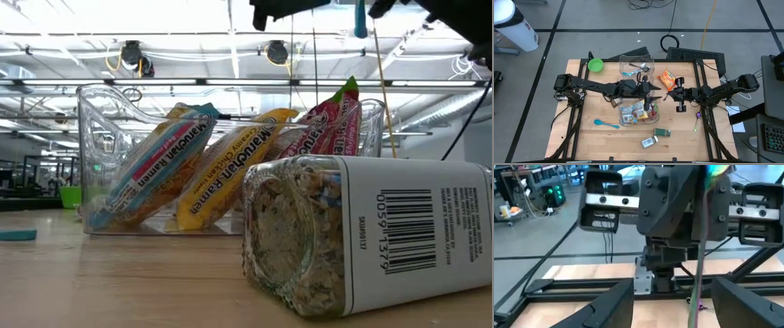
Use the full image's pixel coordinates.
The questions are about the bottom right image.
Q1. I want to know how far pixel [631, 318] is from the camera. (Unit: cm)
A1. Approx. 9.8 centimetres

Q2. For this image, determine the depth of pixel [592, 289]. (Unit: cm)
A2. Approx. 56.9 centimetres

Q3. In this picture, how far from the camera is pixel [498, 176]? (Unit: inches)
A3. Approx. 141.4 inches

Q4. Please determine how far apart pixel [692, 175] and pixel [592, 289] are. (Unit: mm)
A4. Approx. 497 millimetres

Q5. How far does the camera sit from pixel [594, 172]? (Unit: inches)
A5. Approx. 8.1 inches

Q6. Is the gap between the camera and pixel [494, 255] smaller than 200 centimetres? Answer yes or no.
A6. No

